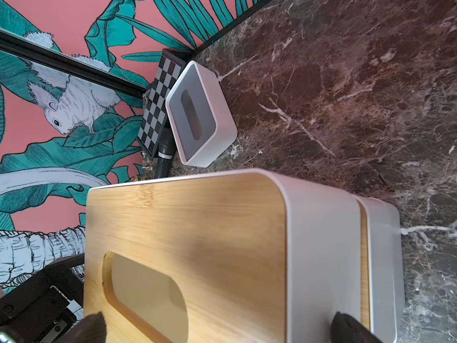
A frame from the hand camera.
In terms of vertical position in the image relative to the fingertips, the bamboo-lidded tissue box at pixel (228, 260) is further up.
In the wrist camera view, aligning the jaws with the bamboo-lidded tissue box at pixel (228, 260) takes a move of 0.4 centimetres to the right and 2.8 centimetres up.
